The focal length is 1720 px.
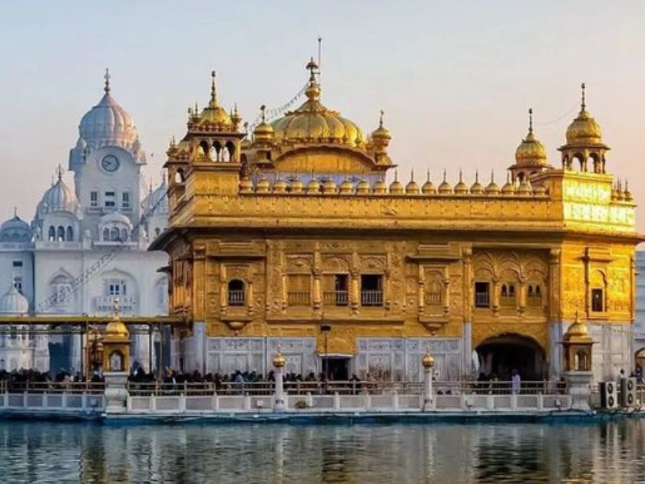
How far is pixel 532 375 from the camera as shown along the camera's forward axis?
157ft

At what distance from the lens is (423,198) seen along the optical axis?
45.8 meters

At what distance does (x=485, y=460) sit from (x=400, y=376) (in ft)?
48.5

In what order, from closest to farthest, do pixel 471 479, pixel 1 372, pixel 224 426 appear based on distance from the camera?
pixel 471 479 < pixel 224 426 < pixel 1 372

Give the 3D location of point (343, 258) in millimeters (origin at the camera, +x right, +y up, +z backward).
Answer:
(554, -434, -45313)

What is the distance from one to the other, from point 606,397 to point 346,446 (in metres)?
11.8

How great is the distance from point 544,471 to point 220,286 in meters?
17.1

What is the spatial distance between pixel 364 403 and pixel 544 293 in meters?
7.48

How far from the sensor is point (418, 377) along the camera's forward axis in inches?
1790

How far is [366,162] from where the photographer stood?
49.9m

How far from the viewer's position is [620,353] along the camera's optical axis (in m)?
47.3

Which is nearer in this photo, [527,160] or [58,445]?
[58,445]

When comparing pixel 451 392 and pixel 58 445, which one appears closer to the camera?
pixel 58 445

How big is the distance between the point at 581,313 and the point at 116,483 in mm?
22764

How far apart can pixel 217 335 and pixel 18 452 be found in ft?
41.5

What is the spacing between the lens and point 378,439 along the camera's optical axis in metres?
35.7

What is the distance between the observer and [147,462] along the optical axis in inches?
1187

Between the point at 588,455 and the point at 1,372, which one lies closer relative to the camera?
the point at 588,455

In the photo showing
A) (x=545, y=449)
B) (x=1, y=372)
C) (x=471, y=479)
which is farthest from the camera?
(x=1, y=372)

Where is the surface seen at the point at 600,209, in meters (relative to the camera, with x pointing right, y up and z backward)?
(7.65, 0.90, -47.76)

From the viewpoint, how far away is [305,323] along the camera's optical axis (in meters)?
45.1

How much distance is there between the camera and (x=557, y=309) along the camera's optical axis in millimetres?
46501

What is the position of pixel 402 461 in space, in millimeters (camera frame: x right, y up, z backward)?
(1422, -3886, -30597)
